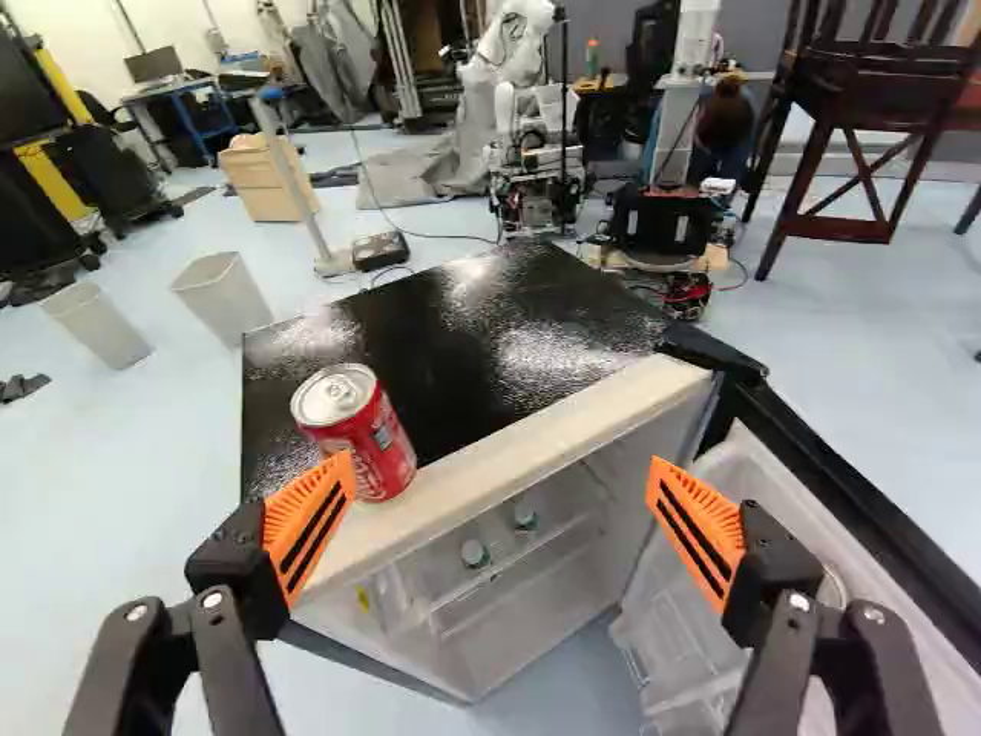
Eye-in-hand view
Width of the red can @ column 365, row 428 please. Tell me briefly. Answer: Something like 0.06 m.
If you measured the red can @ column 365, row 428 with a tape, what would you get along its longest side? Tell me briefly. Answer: I'd put the red can @ column 365, row 428 at 0.12 m.
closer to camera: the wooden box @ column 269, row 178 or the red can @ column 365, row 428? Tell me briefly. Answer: That's the red can.
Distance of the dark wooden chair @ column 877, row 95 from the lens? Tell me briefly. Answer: Around 1.21 m.
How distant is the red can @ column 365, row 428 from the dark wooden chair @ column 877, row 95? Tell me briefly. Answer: Just about 1.97 m.
